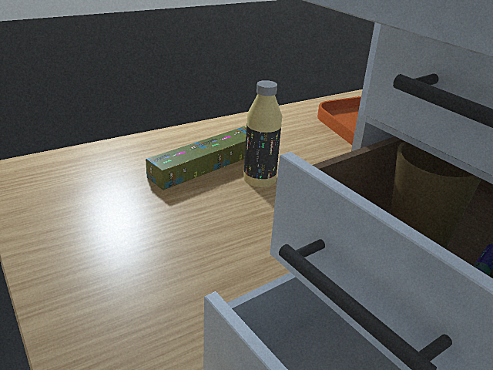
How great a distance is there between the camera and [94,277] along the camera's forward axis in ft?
1.980

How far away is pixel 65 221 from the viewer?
2.279 ft

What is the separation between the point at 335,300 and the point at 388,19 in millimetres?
186

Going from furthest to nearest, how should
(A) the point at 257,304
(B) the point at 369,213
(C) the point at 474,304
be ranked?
(A) the point at 257,304
(B) the point at 369,213
(C) the point at 474,304

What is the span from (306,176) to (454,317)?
0.466 feet

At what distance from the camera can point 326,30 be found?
4911 millimetres

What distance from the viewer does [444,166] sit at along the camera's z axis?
45.7 centimetres

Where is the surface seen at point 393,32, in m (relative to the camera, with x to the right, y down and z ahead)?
(0.117, -0.121, 0.394)

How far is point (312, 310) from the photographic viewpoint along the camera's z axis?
1.742 feet

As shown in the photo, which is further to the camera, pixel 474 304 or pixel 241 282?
pixel 241 282

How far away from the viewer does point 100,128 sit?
110.28 inches

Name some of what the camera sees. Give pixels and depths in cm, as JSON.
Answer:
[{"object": "box", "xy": [196, 159], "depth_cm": 79.6}]

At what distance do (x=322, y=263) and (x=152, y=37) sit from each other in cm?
431.6

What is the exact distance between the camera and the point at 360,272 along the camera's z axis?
360 mm

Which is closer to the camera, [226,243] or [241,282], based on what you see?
[241,282]

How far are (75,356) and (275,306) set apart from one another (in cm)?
21.1

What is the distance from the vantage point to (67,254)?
0.636 meters

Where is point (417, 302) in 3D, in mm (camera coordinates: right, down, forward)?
(111, 77, 323)
